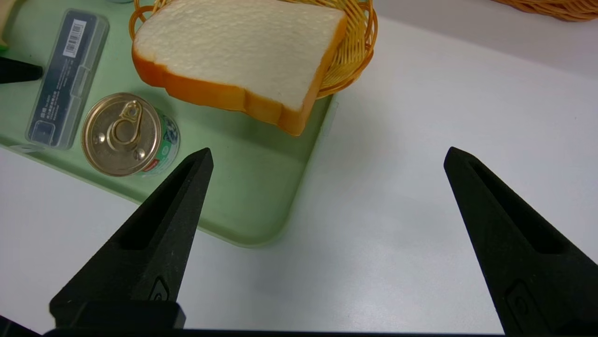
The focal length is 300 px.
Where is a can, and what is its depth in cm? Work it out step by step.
Location: (129, 135)
Edge pixels: (130, 93), (130, 174)
Size in pixels = 174 − 93 = 81 px
Real size ≈ 6.4 cm
Distance from the camera = focal length × real size ÷ size in pixels = 300 × 6.4 ÷ 81 = 23.7 cm
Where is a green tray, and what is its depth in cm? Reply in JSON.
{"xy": [260, 156], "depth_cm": 26.0}
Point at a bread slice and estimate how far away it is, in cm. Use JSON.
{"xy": [237, 54], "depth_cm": 19.3}
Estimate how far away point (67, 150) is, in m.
0.274
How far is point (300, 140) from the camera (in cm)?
25.8
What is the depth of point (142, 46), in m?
0.195
